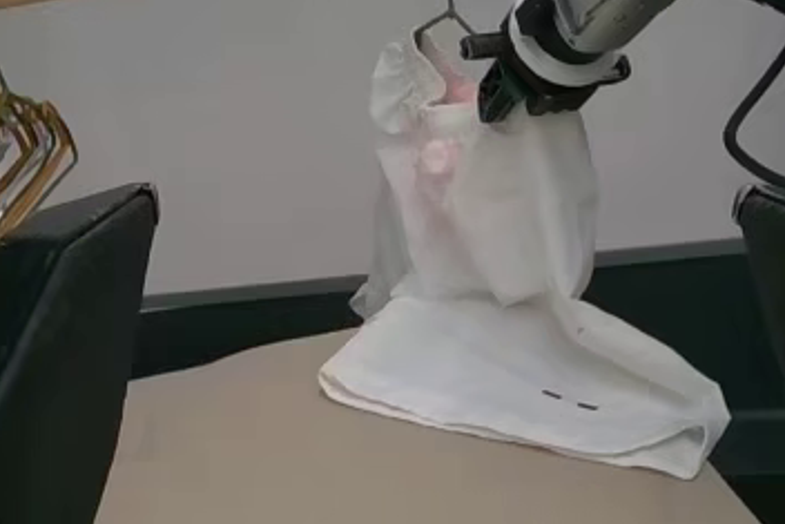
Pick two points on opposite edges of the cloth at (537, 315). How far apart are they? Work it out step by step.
Real size ≈ 20.5 cm
Edges: (514, 440), (576, 113)
Size in pixels = √((576 - 514)² + (440 - 113)²) = 333 px
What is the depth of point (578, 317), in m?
0.57
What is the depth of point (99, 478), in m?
0.08
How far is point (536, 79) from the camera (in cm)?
50.6
